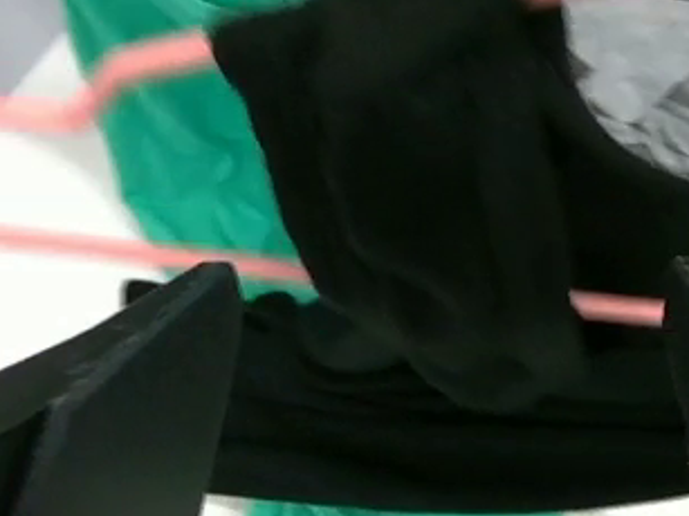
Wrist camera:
Between pixel 138,171 and pixel 104,21, what's closest to the camera? Tell me briefly. Answer: Pixel 104,21, it seems.
Between pixel 167,7 and pixel 39,454, what's closest to the camera? Tell me briefly. Answer: Pixel 39,454, it seems.
Between pixel 236,200 and pixel 93,467, what's closest to the camera? Tell me briefly. Answer: Pixel 93,467, it seems.
the depth at pixel 153,238? Report lengths in centimetres. Roughly is fine. Tell me briefly. Answer: Its depth is about 66 cm.
What's the 3D distance pixel 153,238 to pixel 104,21? Report lengths in centimetres. Roughly is fine. Tell me briefly. Answer: Just about 17 cm.
